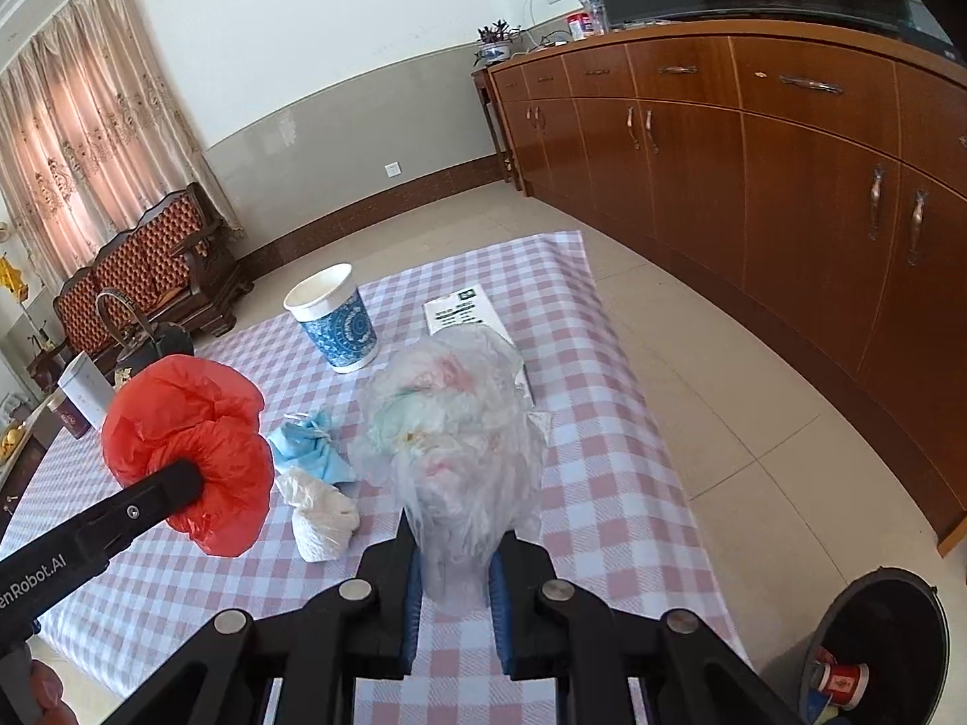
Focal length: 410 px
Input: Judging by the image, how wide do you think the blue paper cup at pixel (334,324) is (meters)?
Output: 0.057 meters
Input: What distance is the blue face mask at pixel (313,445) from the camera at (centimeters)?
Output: 27.9 centimeters
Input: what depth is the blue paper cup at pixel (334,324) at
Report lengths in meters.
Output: 0.334 meters
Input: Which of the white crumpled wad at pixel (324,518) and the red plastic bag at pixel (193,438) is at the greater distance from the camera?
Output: The white crumpled wad
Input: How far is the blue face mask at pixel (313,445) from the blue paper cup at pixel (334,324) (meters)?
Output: 0.111 meters
